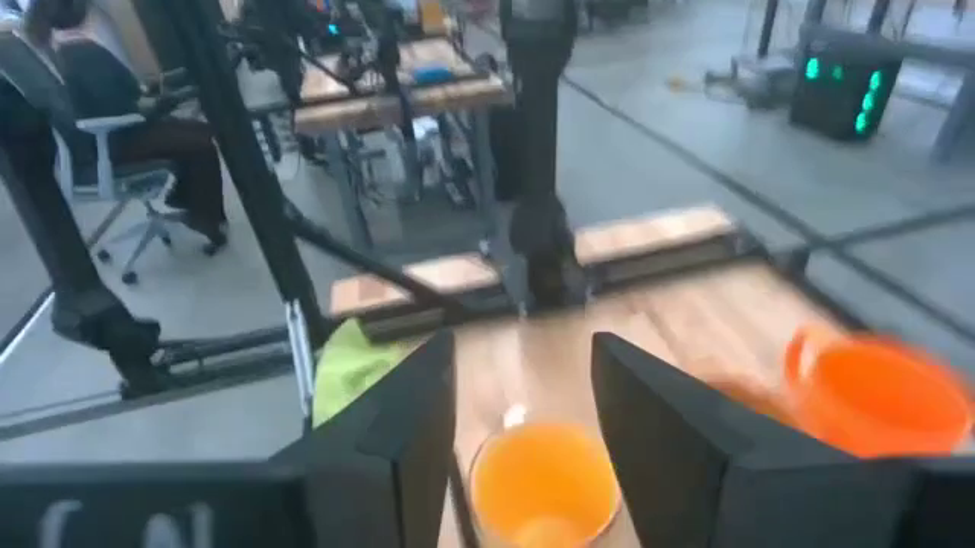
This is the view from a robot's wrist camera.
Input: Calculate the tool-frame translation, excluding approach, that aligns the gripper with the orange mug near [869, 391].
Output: right: 270 mm, down: 152 mm
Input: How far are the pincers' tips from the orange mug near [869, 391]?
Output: 376 mm
